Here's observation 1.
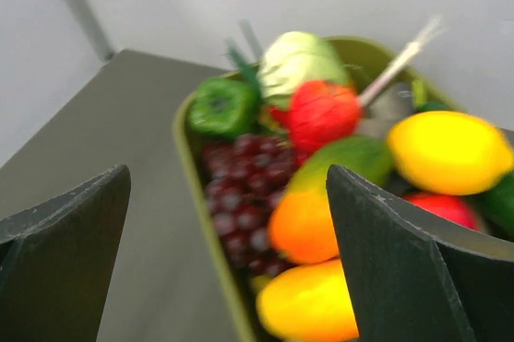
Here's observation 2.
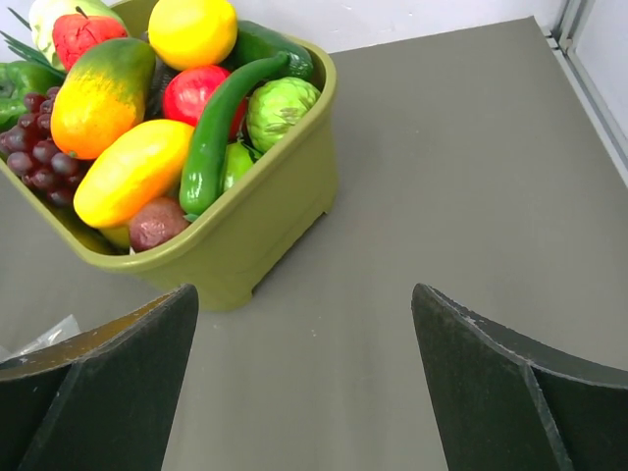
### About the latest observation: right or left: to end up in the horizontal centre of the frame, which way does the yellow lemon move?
Right.

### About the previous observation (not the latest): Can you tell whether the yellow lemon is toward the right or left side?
Right.

